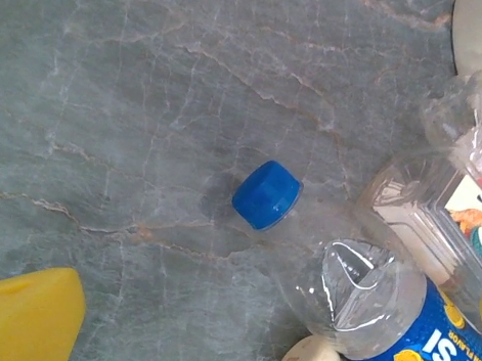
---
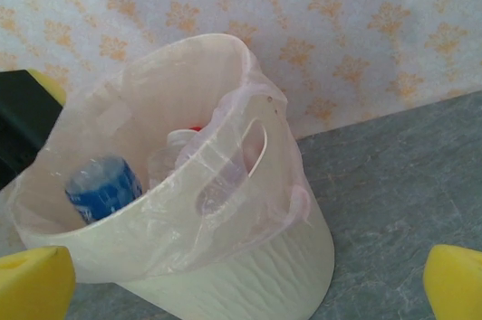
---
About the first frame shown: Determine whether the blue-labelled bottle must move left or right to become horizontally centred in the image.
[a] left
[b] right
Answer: a
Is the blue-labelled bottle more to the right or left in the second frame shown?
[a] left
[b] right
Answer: a
